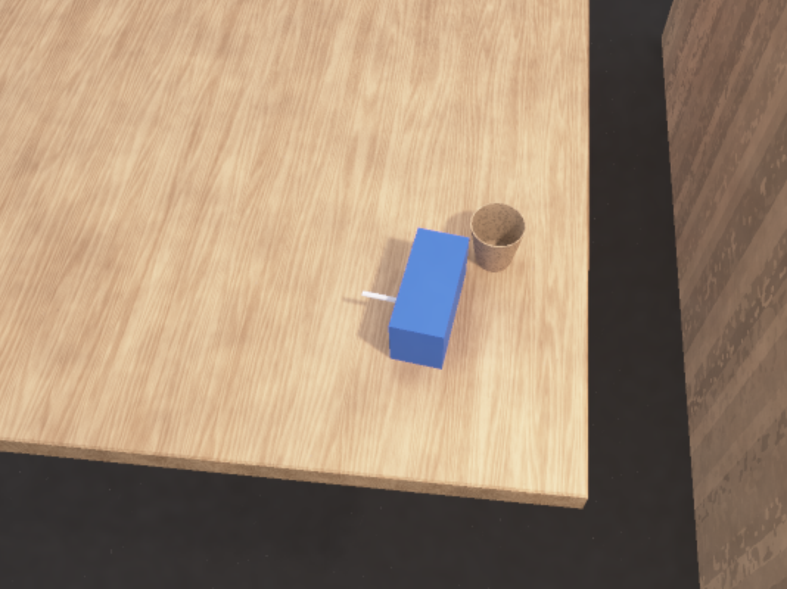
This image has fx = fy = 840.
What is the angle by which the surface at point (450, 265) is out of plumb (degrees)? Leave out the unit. 90
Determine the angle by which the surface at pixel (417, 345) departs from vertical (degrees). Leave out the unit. 0
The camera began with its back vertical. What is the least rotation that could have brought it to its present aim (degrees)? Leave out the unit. 59
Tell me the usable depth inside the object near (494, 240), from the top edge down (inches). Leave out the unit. 1.8
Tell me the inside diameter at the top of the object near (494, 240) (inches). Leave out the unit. 1.8
